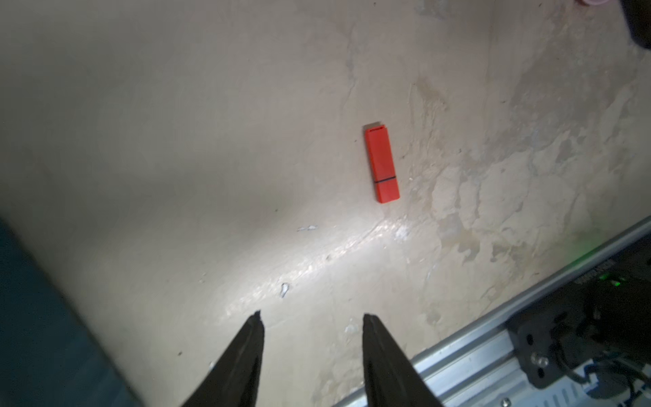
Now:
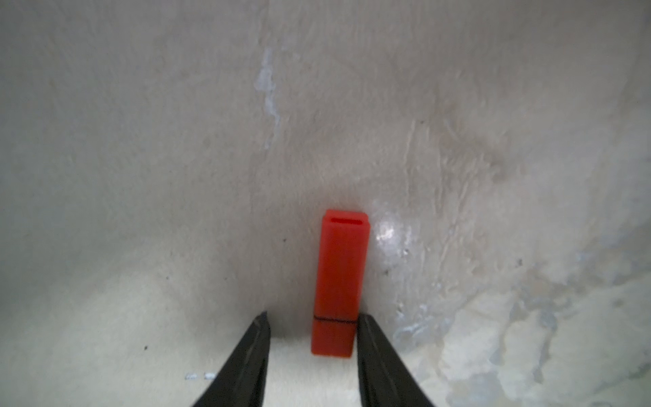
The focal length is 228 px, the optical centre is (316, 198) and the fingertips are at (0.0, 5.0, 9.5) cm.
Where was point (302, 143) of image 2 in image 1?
[364, 92]
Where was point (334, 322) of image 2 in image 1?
[387, 180]
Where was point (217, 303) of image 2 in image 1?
[319, 178]
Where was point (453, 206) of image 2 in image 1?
[429, 123]
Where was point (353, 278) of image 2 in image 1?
[390, 157]
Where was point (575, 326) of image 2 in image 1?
[488, 183]
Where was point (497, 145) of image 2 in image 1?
[444, 95]
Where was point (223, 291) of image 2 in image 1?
[324, 170]
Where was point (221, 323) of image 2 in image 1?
[321, 191]
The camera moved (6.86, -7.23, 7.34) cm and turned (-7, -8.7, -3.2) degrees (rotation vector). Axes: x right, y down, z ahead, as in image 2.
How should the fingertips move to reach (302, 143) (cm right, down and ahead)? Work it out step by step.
Same point in image 1: (364, 92)
Lens distortion: small
With the camera's turn undone = (364, 92) rotated by (7, 8.7, 3.2) degrees = (414, 54)
Disparity in x = 414 - 302 = 112 px
Pixels from centre = 414 - 316 = 98 px
Depth = (focal length * move right - pixels from centre * move ahead) / disparity = (228 * 6.86 - 98 * 7.34) / 112 = (1564.08 - 719.32) / 112 = 844.76 / 112 = 7.5 cm
Right of the camera = (x - centre x) * depth / focal length = (302 - 316) * 7.5 / 228 = -0.5 cm
Down from the camera = (y - centre y) * depth / focal length = (143 - 198) * 7.5 / 228 = -1.8 cm
From the fingertips = (right, down, depth) - fingertips = (-0.5, -1.8, 7.5) - (0.0, 5.0, 9.5) = (-0.5, -6.8, -2.0) cm
Between the fingers? no
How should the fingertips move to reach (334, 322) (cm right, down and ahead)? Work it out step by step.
Same point in image 1: (387, 180)
Lens distortion: small
With the camera's turn undone = (387, 180) rotated by (7, 8.7, 3.2) degrees = (431, 155)
Disparity in y = 155 - 322 = -167 px
Pixels from centre = 155 - 198 = -43 px
Depth = (focal length * move down - pixels from centre * move ahead) / disparity = (228 * (-7.23) - (-43) * 7.34) / (-167) = (-1648.44 - (-315.62)) / (-167) = -1332.82 / (-167) = 8.0 cm
Right of the camera ≈ 0.6 cm
Down from the camera ≈ 4.1 cm
From the fingertips = (right, down, depth) - fingertips = (0.6, 4.1, 8.0) - (0.0, 5.0, 9.5) = (0.6, -0.9, -1.5) cm
Between the fingers? maybe
